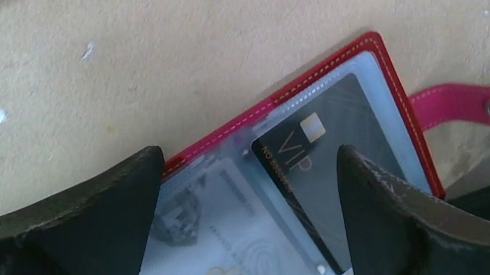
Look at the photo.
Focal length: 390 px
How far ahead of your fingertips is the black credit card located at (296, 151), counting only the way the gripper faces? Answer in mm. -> Approximately 9 mm.
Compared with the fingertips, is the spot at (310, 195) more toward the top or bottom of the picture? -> The spot at (310, 195) is nearer the bottom of the picture than the fingertips.
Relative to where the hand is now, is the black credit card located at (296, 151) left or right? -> Pretty sure it's right.
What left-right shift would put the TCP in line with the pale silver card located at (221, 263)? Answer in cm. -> Just about 1.2 cm to the left.
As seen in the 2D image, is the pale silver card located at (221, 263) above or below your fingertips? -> The pale silver card located at (221, 263) appears below the fingertips in the 2D image.
